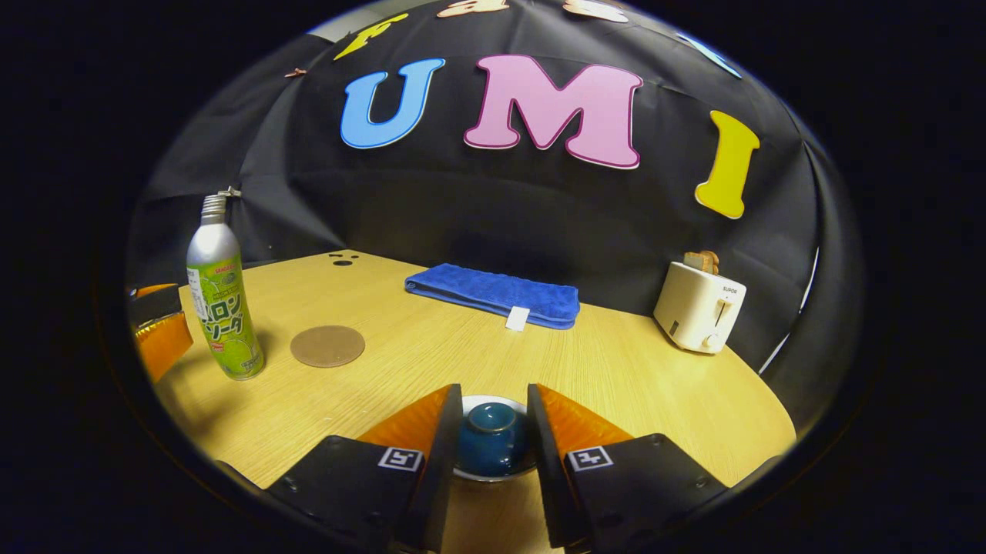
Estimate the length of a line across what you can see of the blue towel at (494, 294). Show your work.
Real size ≈ 37.1 cm
Opposite edges: (407, 279), (578, 310)
Apparent size = sqrt((578 - 407)^2 + (310 - 279)^2) = 174 px
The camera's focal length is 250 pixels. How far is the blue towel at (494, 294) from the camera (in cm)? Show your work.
Depth = focal length * real size / apparent size = 250 * 37.1 / 174 = 53.3 cm
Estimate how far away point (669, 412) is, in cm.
20.1
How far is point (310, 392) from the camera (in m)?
0.16
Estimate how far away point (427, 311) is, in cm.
42.5
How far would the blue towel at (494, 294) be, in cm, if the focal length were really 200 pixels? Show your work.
Depth = focal length * real size / apparent size = 200 * 37.1 / 174 = 42.6 cm
